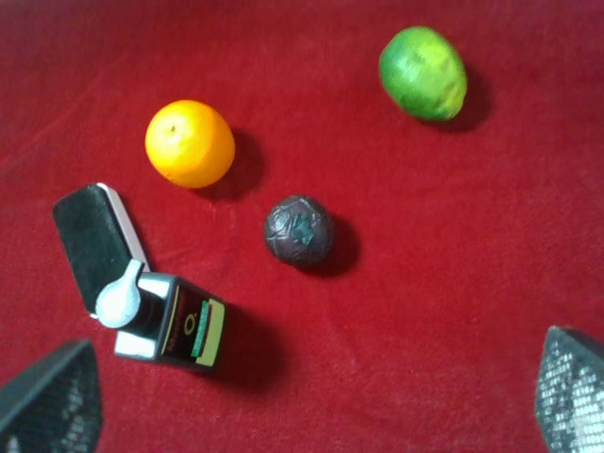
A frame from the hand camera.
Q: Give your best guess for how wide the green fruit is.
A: About 3.2 in.
